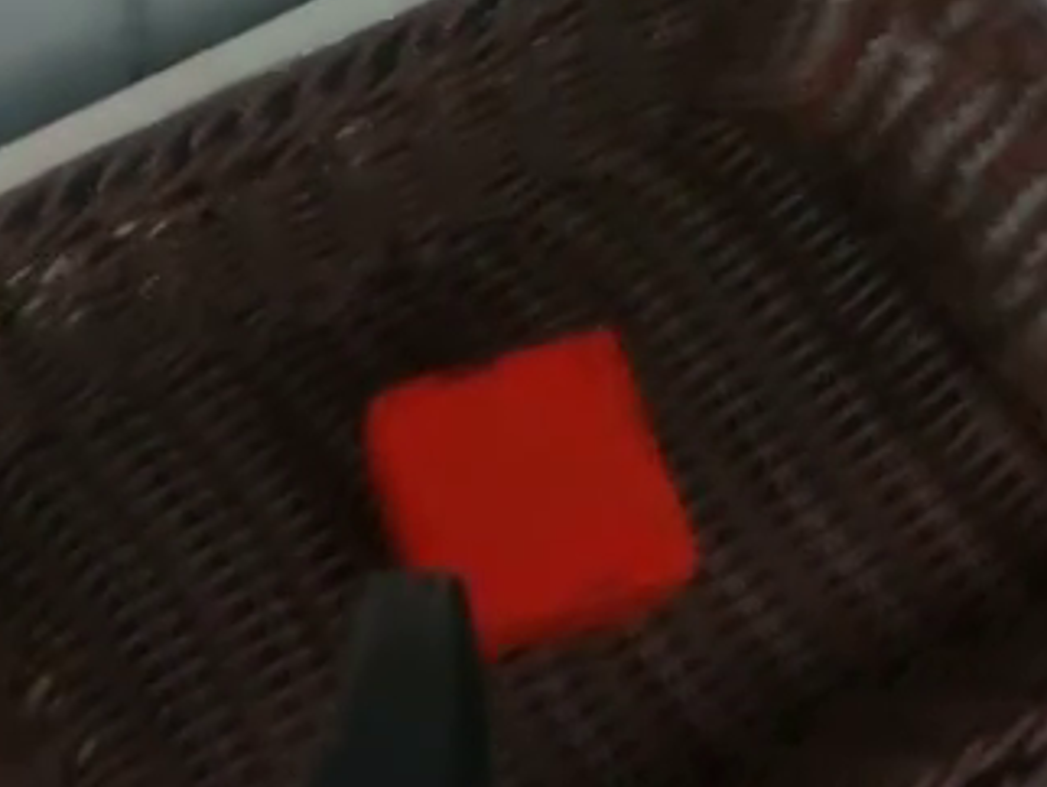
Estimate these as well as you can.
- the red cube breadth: 0.05 m
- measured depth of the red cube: 0.38 m
